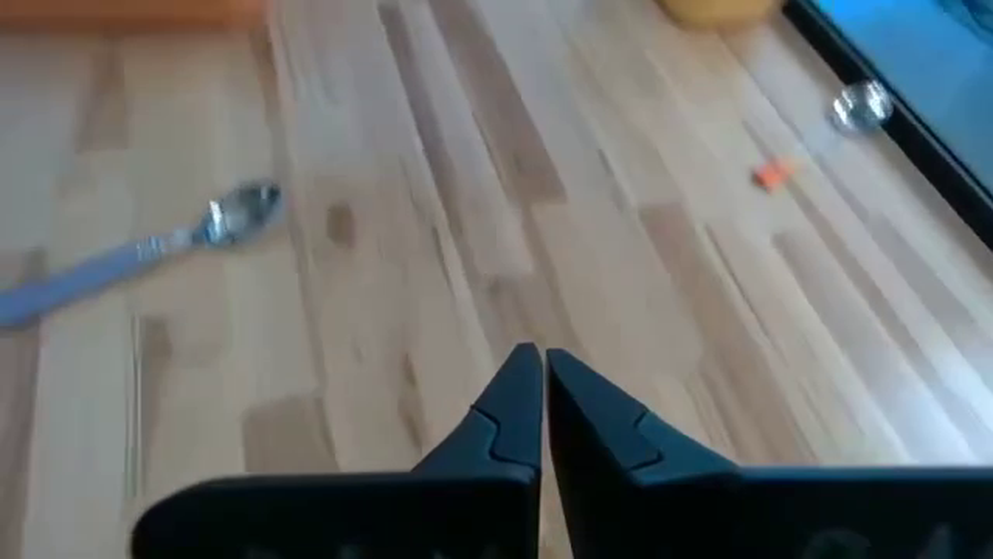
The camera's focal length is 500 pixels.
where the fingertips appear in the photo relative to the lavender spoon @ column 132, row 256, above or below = below
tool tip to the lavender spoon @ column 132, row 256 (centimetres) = 28.2
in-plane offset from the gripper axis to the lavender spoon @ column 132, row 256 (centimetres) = left: 22.2, down: 3.1
